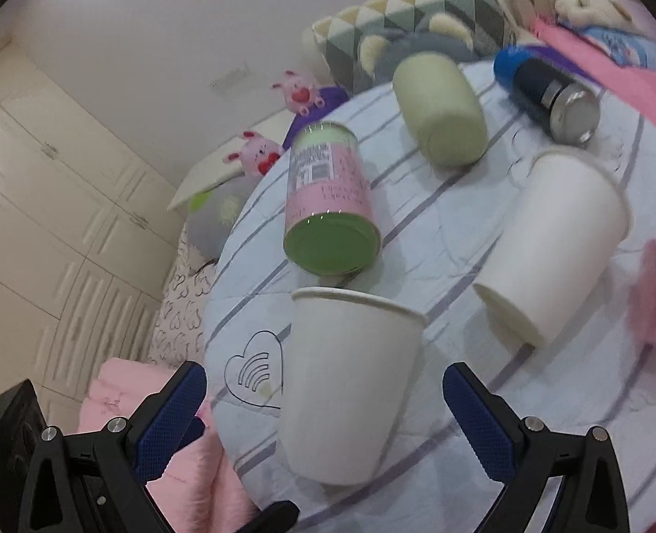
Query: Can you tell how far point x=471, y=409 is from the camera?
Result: I'd estimate 8.0 cm.
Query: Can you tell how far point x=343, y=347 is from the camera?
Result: I'd estimate 11.4 cm.
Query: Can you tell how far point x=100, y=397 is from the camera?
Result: I'd estimate 72.5 cm.
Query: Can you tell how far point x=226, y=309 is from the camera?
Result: I'd estimate 25.8 cm.
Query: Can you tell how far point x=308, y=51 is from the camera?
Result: I'd estimate 79.6 cm.
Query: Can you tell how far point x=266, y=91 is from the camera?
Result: I'd estimate 111.9 cm.
